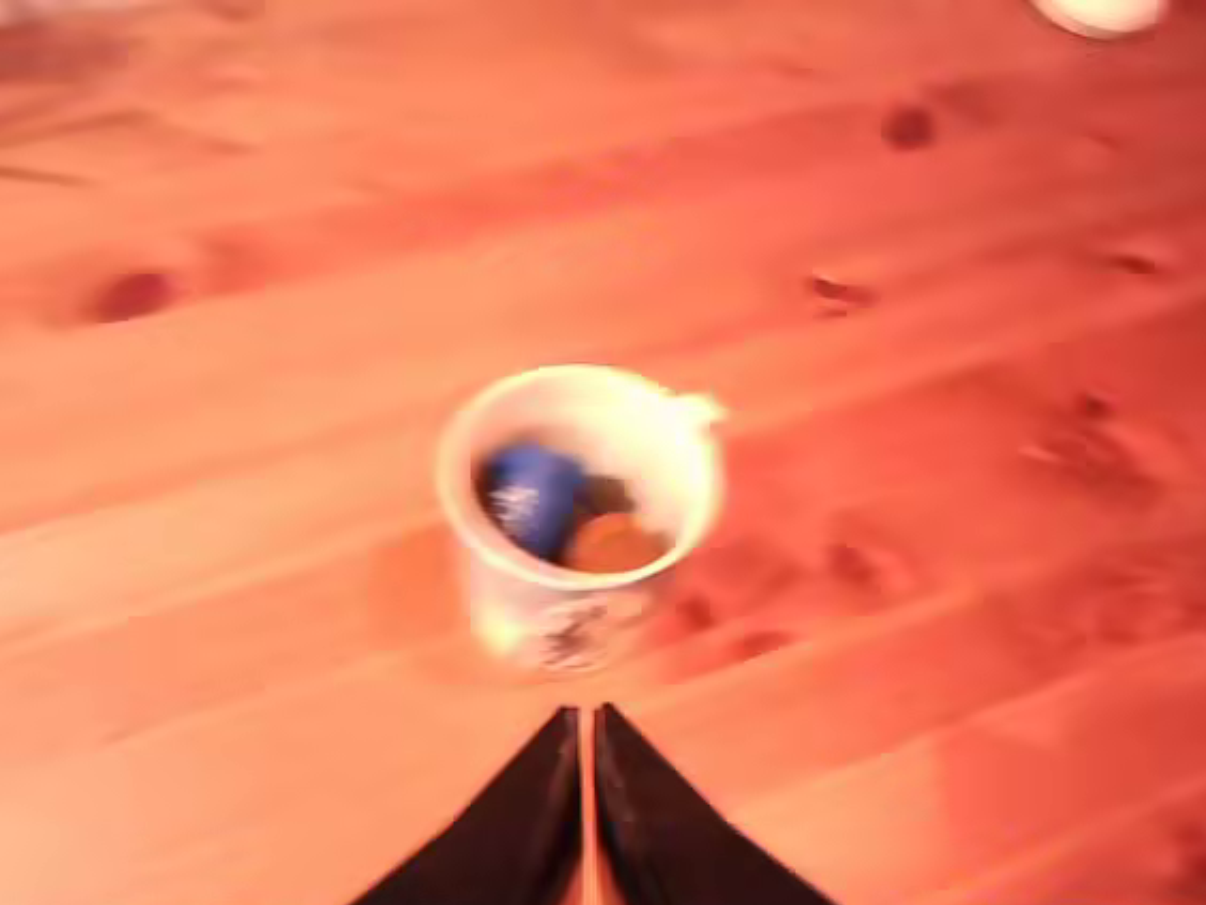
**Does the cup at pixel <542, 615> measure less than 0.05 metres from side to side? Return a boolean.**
false

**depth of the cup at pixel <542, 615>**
roughly 0.298 metres

